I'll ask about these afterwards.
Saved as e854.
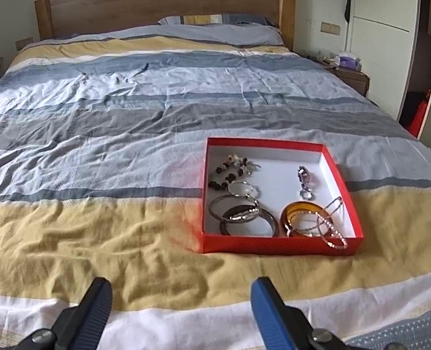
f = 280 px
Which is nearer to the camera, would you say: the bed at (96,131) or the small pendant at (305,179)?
The small pendant.

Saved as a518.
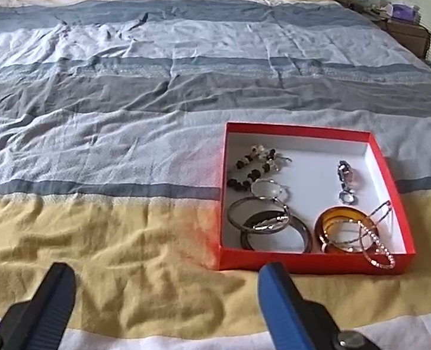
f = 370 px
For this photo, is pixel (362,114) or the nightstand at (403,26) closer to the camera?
Pixel (362,114).

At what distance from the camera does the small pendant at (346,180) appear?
44.4 cm.

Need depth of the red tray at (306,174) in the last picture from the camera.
46.0 cm.

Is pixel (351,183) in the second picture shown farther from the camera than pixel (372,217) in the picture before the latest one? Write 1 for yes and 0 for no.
1

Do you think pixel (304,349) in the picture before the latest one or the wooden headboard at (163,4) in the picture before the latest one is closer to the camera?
Pixel (304,349) in the picture before the latest one.

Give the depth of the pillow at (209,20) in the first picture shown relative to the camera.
164.1 cm.

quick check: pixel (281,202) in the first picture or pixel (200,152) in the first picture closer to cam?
Pixel (281,202) in the first picture.

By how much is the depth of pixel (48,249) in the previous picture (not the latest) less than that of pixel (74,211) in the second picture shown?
9.8 cm.

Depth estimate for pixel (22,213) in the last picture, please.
37.6 cm.

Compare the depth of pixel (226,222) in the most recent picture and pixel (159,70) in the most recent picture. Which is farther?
Pixel (159,70) in the most recent picture.

